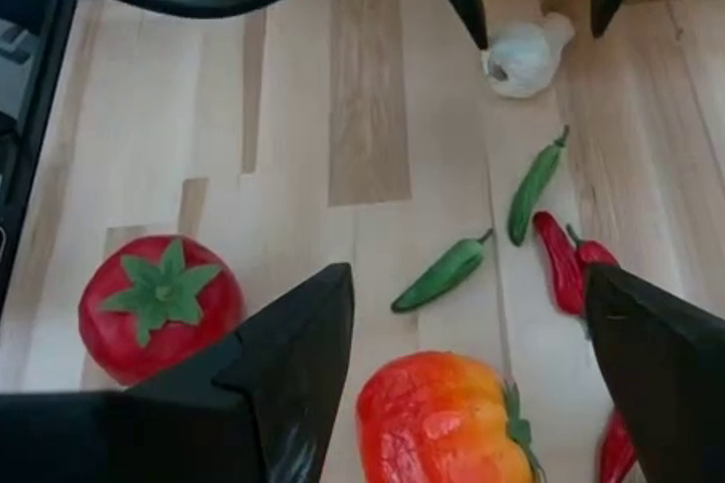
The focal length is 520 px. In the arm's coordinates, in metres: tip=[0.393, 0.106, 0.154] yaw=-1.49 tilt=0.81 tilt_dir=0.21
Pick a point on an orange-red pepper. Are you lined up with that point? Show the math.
Orange-red pepper: at (440, 421)
Spot straight below the gripper: (488, 361)
Offset right in the picture ~ -0.017 m
Offset up in the picture ~ -0.023 m
Picture right, in the arm's axes = (cos(yaw), sin(yaw)) = (cos(-1.49), sin(-1.49)) = (0.081, -0.997)
Picture up, in the arm's axes = (-sin(yaw), cos(yaw)) = (0.997, 0.081)
Move = offset right * picture right + offset up * picture up = -0.017 * (0.081, -0.997) + (-0.023) * (0.997, 0.081) = (-0.024, 0.015) m
Target = tip + move = (0.393, 0.106) + (-0.024, 0.015) = (0.369, 0.121) m
Length of the move = sqrt((-0.024)**2 + 0.015**2) = 0.028 m
Lined up (within 0.02 m)? 0.028 >= 0.02, so no
